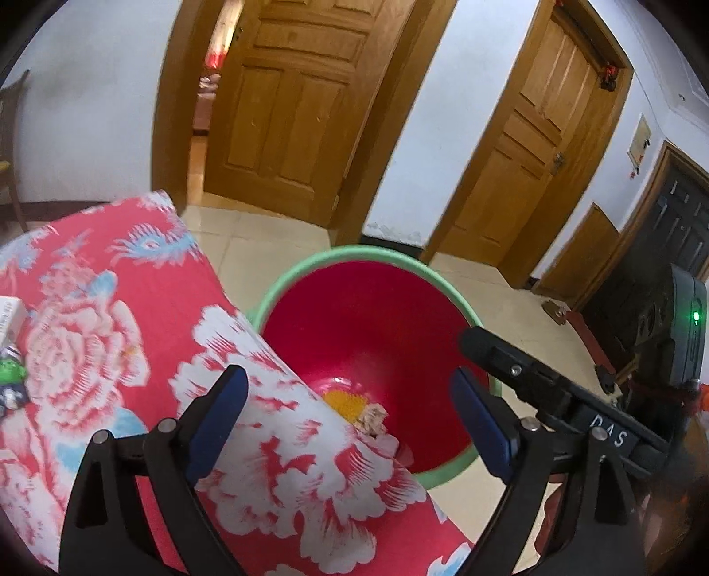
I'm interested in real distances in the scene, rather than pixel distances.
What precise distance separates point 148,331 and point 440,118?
3.894ft

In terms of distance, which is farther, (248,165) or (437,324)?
(248,165)

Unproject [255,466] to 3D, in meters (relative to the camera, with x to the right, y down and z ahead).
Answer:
(-0.049, 0.090, 0.114)

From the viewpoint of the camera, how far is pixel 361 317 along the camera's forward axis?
0.365m

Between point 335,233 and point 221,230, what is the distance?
0.560m

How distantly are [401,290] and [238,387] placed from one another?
0.255m

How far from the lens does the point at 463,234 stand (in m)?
1.644

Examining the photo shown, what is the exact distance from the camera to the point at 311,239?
1.339m

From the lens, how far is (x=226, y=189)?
1.347 m

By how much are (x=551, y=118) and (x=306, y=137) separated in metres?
1.494

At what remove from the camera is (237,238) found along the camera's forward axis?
116.9cm

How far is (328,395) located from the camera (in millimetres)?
417

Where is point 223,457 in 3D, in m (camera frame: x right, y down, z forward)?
(-0.066, 0.085, 0.111)

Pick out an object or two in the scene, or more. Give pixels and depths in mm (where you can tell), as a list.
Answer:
- bin [377,256]: 307 mm
- red flowered tablecloth [111,332]

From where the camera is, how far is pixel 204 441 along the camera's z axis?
0.071m

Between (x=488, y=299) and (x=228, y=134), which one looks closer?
(x=228, y=134)

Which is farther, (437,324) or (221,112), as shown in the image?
(221,112)

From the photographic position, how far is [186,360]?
0.143m
